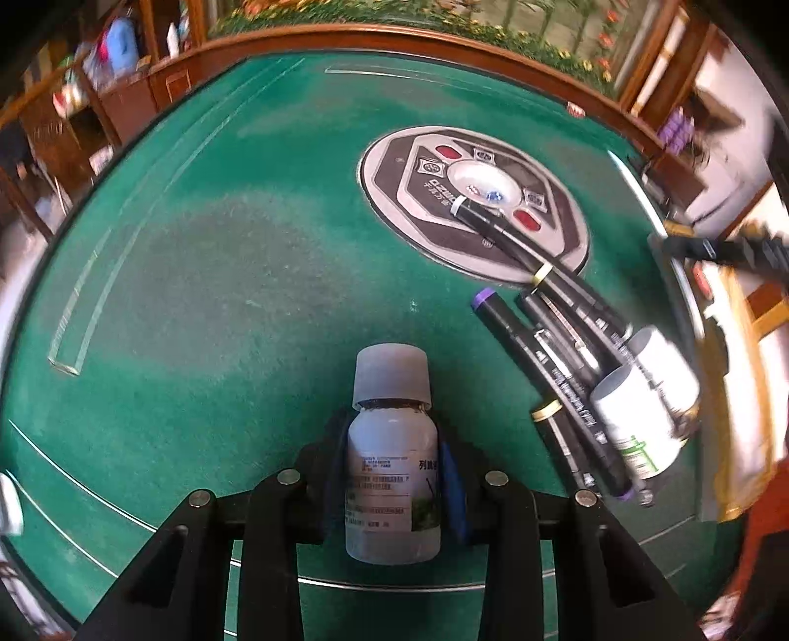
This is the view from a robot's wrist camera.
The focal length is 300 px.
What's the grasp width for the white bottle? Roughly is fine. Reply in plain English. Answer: 30 mm wide.
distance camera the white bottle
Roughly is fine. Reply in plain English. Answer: Around 85 mm.
